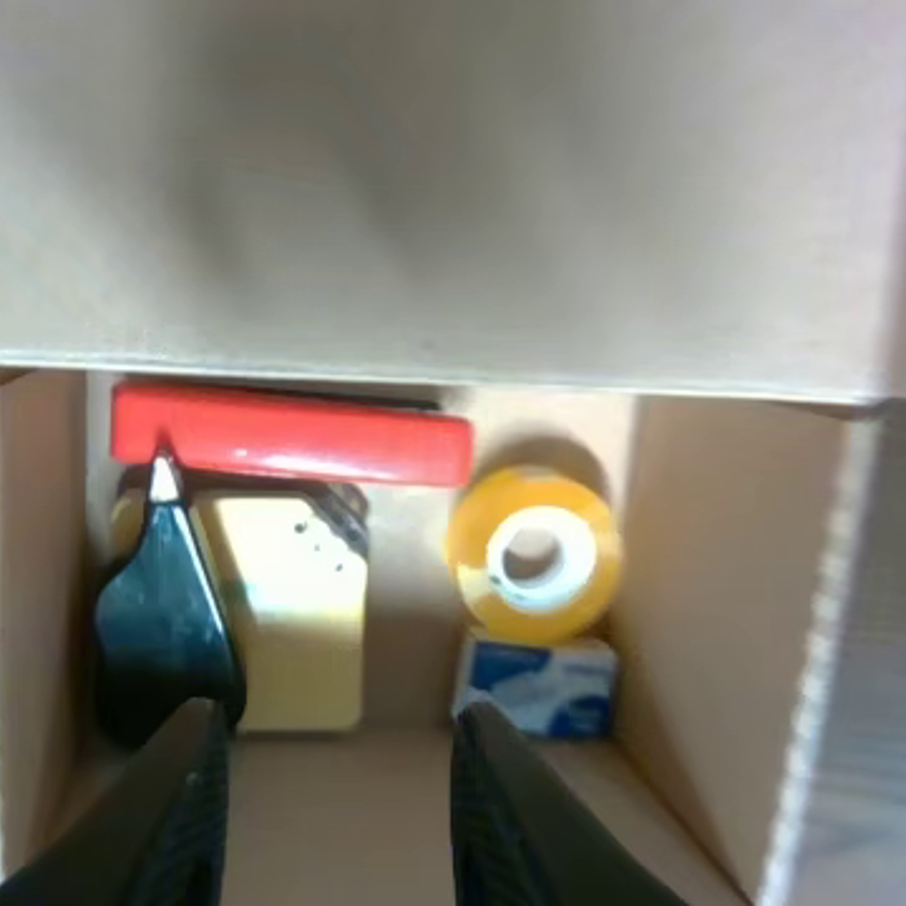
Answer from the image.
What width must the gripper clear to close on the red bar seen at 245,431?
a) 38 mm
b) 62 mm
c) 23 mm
c
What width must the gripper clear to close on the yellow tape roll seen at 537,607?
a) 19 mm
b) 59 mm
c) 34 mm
b
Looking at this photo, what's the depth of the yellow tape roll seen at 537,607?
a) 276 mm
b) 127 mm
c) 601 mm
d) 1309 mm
a
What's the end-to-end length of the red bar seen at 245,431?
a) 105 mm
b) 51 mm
a
